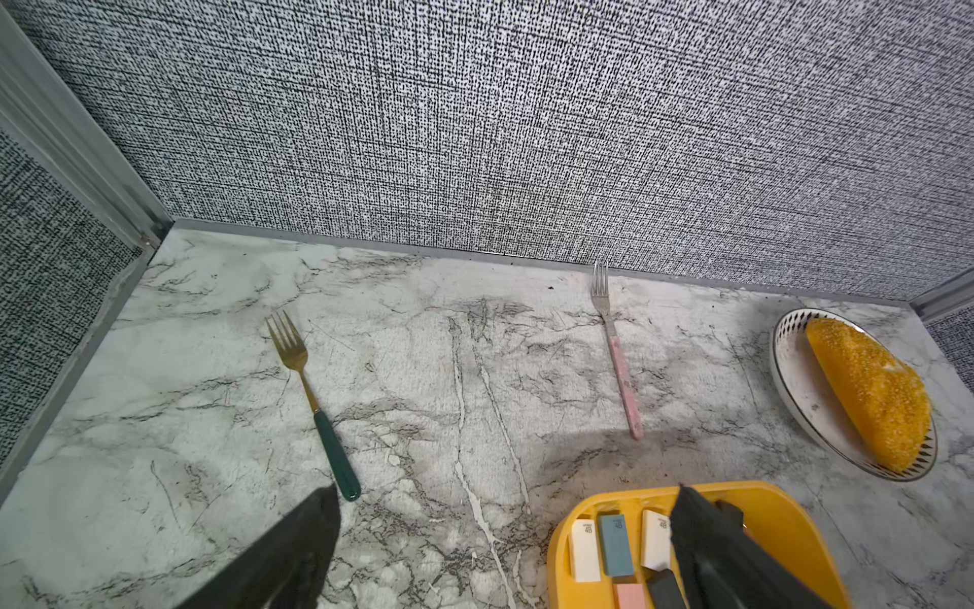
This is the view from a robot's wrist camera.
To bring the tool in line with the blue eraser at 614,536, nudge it right.
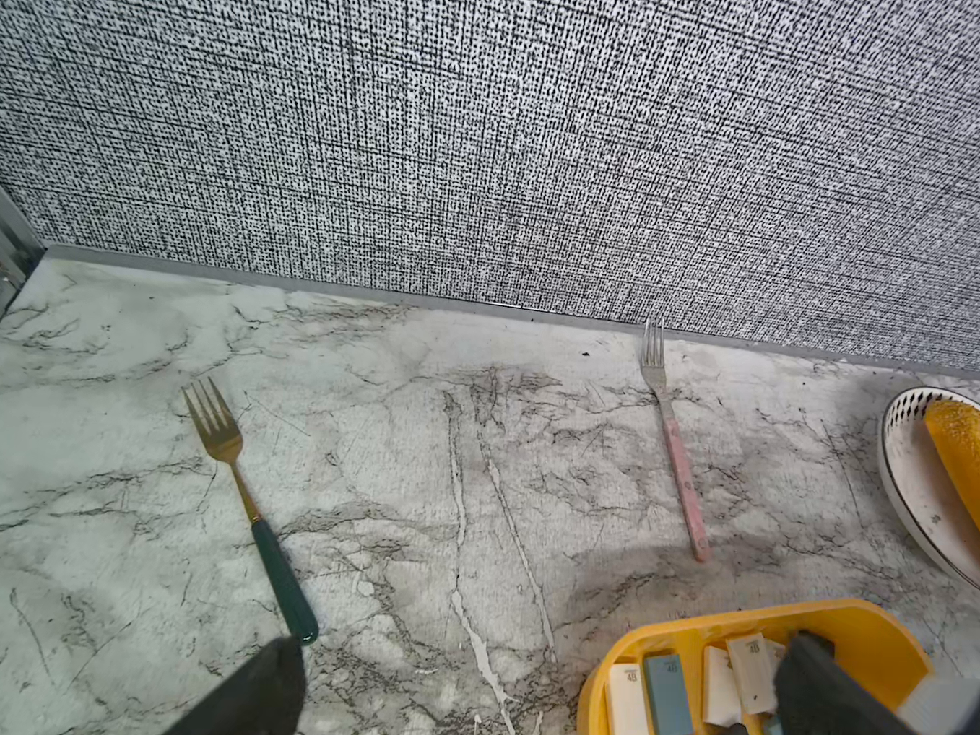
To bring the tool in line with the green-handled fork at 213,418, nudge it left.
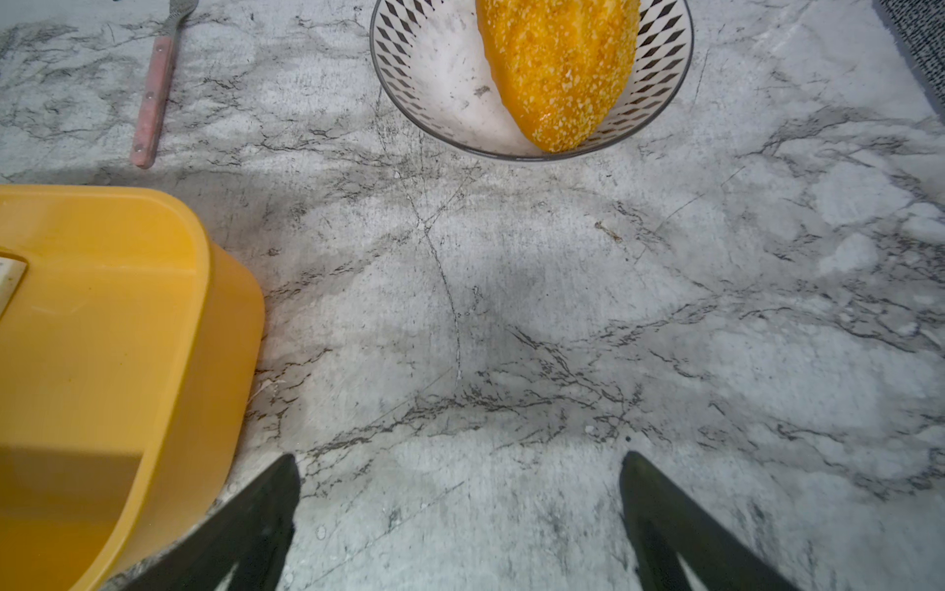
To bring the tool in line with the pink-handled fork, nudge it left.
